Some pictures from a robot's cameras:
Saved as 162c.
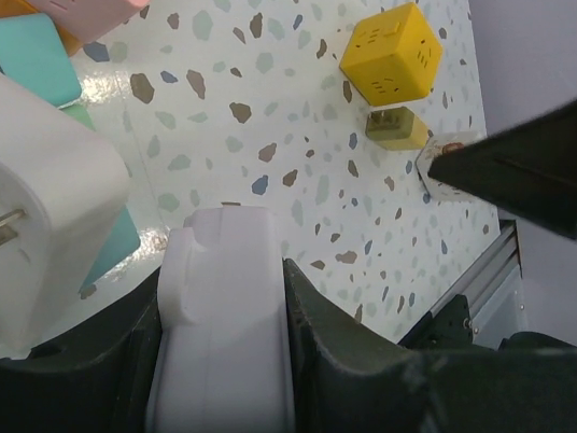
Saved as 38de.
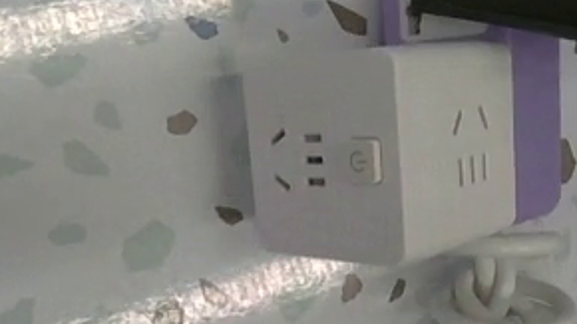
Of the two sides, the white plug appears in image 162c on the left.
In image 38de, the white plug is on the right.
